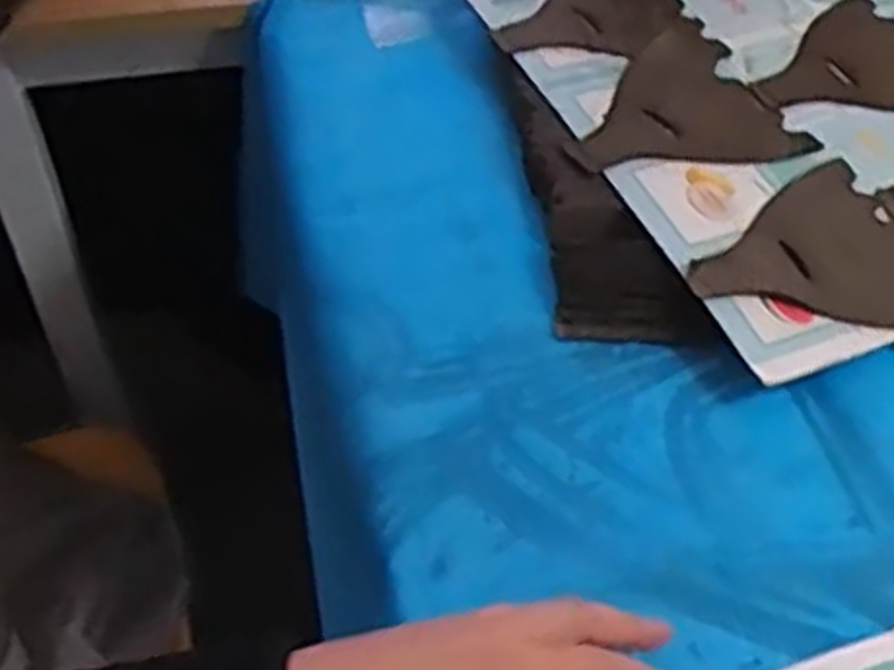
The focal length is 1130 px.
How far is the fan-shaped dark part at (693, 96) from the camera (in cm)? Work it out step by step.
Opposite edges: (570, 149), (817, 148)
Actual span ≈ 14.0 cm
Span in pixels = √((817 - 570)² + (149 - 148)²) = 247 px
Depth = focal length × actual span / span in pixels = 1130 × 14.0 / 247 = 64.0 cm
